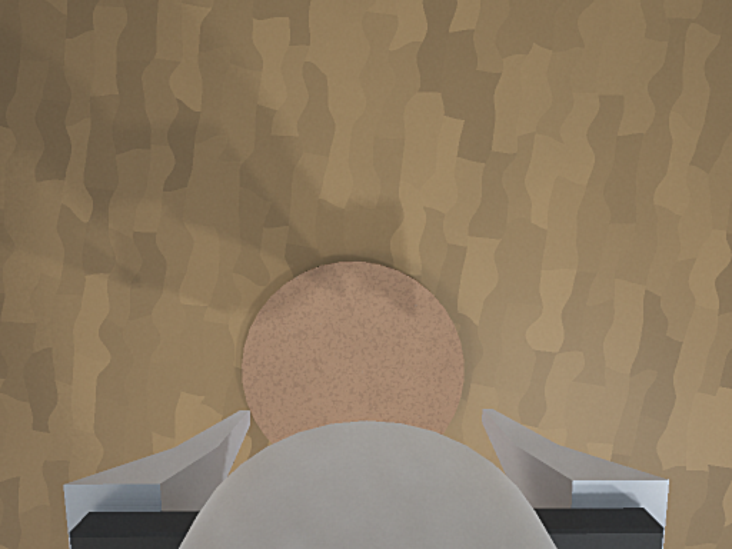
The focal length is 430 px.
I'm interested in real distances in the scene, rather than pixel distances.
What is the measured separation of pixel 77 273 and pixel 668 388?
10.32 inches

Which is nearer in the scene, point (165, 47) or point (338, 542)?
point (338, 542)

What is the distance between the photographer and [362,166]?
0.180 meters

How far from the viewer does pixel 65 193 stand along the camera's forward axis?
0.181 meters

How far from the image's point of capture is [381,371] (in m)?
0.185

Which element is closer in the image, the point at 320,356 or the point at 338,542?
the point at 338,542

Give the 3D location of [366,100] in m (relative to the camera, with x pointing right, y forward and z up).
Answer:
(0.000, 0.177, 0.072)

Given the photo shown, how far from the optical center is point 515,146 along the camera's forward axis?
0.587 feet

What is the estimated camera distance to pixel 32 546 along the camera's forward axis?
0.647ft

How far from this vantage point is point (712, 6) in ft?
0.569

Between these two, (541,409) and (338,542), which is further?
(541,409)

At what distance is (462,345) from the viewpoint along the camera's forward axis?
0.616 feet

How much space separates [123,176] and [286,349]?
3.93 inches

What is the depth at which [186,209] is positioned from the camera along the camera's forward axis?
182 mm

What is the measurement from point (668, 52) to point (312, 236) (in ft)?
0.539

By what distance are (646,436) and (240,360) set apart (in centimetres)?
18.4

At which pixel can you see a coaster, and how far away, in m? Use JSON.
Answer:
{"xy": [352, 353], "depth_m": 0.184}

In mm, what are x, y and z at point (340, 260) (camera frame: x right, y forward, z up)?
(-11, 184, 6)
